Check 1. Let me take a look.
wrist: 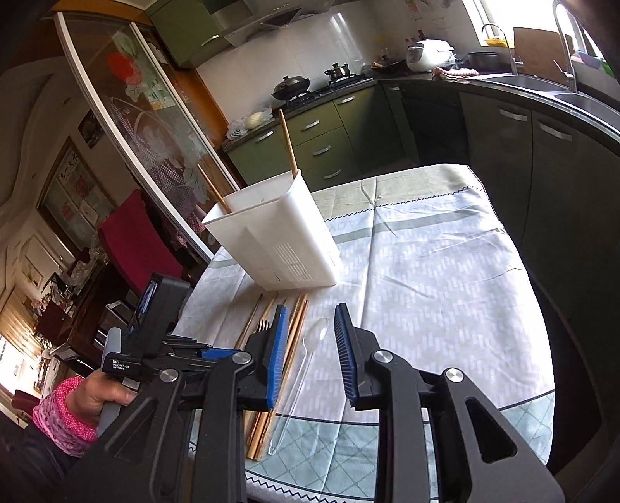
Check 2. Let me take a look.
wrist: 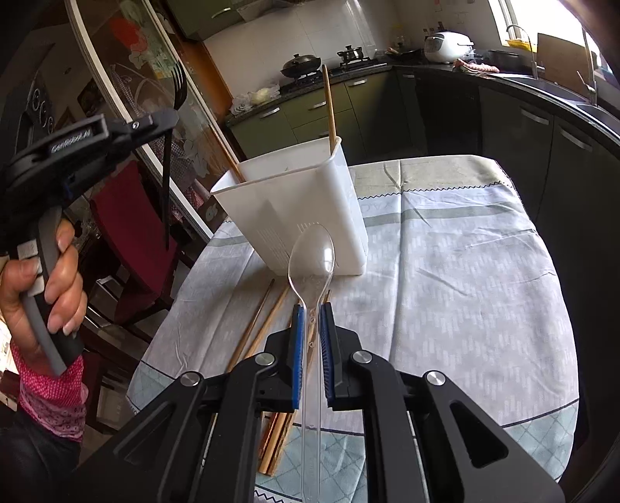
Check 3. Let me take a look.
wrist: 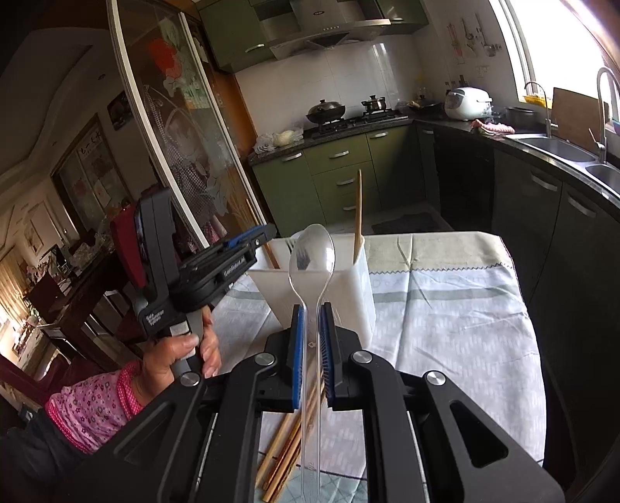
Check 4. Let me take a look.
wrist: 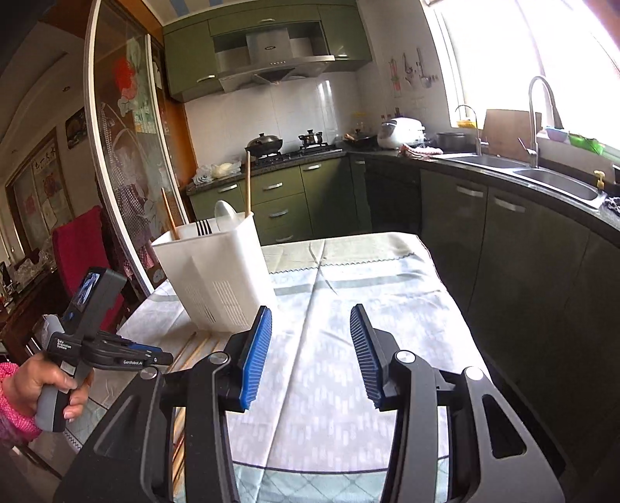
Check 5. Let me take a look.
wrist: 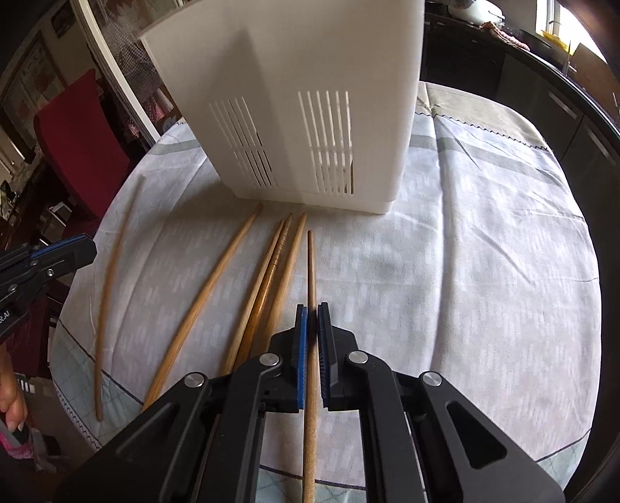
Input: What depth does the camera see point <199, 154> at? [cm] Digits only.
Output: 24.6
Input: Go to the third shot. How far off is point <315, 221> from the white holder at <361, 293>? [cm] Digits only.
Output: 171.9
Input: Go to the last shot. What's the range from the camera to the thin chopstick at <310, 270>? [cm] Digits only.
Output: 15.1
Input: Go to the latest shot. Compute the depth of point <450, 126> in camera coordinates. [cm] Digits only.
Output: 20.4
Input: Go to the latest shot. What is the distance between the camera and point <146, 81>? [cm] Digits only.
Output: 57.5
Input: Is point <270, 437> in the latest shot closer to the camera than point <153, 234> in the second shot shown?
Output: yes
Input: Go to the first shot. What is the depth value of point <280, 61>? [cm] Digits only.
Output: 157.6
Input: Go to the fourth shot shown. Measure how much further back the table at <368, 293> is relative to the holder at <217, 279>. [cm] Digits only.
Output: 7.5
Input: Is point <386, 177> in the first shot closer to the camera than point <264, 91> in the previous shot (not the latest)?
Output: yes
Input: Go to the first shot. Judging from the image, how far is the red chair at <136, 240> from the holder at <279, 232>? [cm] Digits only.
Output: 105.1
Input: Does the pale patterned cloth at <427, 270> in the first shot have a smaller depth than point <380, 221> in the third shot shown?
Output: yes
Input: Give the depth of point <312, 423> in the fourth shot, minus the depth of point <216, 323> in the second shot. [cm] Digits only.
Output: -13.7
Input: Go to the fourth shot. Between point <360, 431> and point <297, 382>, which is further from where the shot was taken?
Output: point <297, 382>
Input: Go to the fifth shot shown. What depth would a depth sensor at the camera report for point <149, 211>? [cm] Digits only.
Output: 21.6
